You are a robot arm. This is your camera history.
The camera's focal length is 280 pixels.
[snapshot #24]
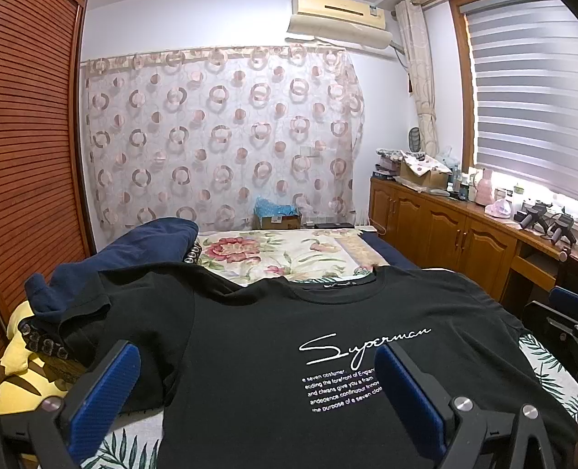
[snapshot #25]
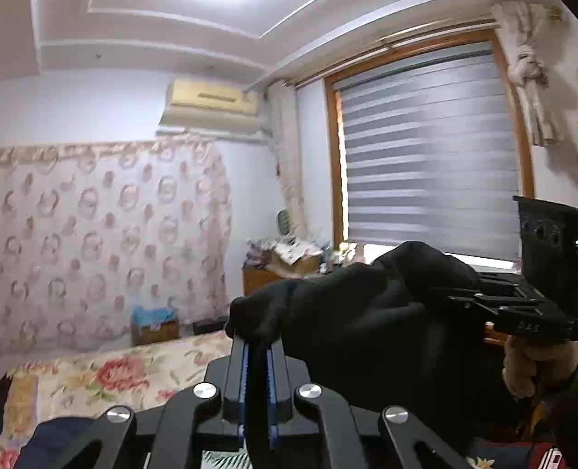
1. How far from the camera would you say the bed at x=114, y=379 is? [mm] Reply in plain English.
The camera is 957 mm from the bed at x=114, y=379.
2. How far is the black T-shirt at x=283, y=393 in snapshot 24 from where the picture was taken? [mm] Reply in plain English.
Roughly 246 mm from the viewpoint.
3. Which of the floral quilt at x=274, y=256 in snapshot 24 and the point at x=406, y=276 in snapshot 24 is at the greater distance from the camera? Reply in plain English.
The floral quilt at x=274, y=256 in snapshot 24 is more distant.
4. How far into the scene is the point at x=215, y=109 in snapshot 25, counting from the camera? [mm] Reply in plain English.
About 2059 mm.
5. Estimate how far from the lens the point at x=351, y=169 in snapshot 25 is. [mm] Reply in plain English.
The camera is 2107 mm from the point at x=351, y=169 in snapshot 25.
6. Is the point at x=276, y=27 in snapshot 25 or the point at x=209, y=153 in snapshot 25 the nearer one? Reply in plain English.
The point at x=276, y=27 in snapshot 25 sits closer.
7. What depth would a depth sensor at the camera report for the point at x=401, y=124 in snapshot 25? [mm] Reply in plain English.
It's 1746 mm away.
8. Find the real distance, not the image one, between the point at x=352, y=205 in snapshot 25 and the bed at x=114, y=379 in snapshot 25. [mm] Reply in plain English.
It comes to 1926 mm.
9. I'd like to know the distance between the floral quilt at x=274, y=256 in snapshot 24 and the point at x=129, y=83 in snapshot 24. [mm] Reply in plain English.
Around 1704 mm, point to point.
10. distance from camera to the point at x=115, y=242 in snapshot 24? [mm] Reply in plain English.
Around 384 mm.
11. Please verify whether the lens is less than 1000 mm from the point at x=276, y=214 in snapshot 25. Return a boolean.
false
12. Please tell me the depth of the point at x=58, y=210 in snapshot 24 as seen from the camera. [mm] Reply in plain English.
Roughly 839 mm.
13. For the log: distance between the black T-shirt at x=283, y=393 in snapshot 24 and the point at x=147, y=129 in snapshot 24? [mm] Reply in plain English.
Somewhere around 2079 mm.
